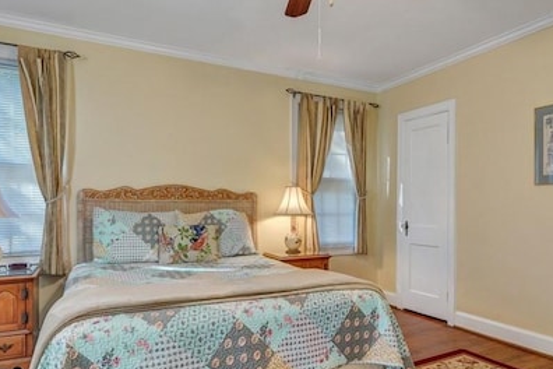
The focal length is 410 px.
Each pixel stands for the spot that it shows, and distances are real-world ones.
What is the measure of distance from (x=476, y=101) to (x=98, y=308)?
3.51m

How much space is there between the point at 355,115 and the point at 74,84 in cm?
284

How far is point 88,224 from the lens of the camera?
145 inches

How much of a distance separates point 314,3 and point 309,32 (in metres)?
0.51

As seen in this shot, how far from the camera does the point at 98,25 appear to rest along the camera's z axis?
3.65 meters

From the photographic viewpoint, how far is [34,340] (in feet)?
10.2

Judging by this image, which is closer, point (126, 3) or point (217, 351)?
point (217, 351)

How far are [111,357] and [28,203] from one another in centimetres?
232

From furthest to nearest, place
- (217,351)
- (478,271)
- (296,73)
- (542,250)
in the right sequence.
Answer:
(296,73) > (478,271) > (542,250) > (217,351)

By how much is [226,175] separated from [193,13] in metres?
1.55

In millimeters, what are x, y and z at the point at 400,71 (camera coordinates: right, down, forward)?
(1384, -1240, 4488)

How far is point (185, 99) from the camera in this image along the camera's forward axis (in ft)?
13.5

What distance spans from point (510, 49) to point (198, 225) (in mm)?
3073

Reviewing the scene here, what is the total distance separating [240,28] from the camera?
11.7ft

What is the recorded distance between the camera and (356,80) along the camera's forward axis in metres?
4.84

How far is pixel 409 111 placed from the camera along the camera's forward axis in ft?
14.9

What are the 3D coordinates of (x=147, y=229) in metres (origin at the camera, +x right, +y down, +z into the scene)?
(-1.01, 0.37, 3.42)

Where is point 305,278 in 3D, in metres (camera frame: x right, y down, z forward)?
(0.18, 0.56, 2.41)

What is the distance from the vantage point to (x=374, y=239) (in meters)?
4.97

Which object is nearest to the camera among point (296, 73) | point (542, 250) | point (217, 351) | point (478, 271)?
point (217, 351)

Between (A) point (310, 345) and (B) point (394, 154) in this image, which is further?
(B) point (394, 154)

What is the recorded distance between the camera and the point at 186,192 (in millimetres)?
4030

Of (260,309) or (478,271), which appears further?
(478,271)
